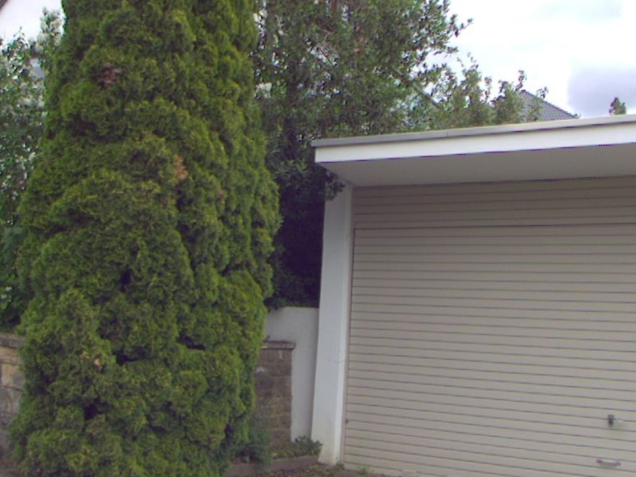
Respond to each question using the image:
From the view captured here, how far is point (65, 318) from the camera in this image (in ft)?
18.7

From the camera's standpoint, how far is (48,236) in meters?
5.98

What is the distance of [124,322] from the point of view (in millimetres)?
5889

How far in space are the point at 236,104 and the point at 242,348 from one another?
1.79 m

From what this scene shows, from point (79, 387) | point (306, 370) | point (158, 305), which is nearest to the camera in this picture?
point (79, 387)

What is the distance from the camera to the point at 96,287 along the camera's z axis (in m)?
5.81

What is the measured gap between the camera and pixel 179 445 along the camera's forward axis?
19.8 feet

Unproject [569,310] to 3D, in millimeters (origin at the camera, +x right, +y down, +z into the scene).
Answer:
(2396, 677, 8383)

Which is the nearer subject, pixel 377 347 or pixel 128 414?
pixel 128 414

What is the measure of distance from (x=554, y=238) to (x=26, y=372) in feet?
17.1

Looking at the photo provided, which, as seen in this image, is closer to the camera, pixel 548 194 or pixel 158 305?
pixel 158 305

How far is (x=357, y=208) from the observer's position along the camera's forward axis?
9.45 m

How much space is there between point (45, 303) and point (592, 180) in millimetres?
5281

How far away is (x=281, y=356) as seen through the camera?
30.9 feet

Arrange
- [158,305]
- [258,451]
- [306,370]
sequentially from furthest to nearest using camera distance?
[306,370] → [258,451] → [158,305]

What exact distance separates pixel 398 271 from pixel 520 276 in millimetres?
1276

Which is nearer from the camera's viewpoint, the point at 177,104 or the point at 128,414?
the point at 128,414

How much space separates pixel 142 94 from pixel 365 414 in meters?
4.60

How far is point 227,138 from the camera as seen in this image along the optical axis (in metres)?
6.46

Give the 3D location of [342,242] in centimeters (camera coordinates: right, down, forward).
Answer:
(26, 5, 938)

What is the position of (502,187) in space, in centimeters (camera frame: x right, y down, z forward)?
(183, -47, 879)

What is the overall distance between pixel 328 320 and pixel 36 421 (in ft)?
13.3

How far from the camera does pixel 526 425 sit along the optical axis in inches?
331
